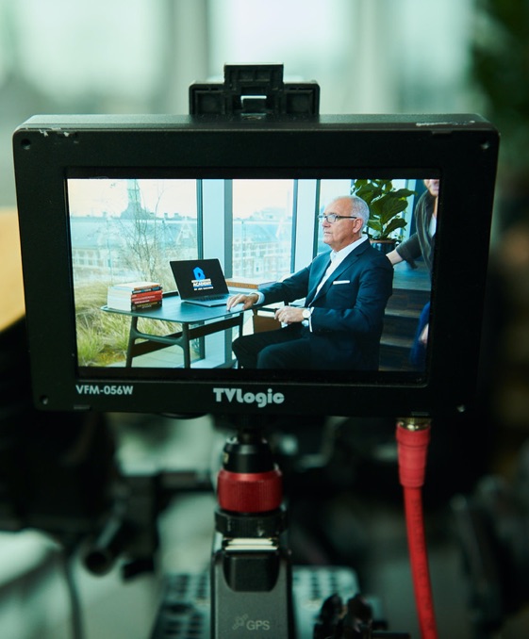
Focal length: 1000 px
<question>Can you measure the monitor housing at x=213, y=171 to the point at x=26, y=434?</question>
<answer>roughly 14.8 centimeters</answer>
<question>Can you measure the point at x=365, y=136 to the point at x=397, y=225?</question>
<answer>roughly 3.2 centimeters</answer>
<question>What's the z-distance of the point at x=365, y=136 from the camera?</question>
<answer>roughly 31.3 centimeters</answer>
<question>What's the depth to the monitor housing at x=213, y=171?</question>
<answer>roughly 31.8 centimeters</answer>
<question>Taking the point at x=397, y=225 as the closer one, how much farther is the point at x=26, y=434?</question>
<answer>roughly 7.6 centimeters</answer>
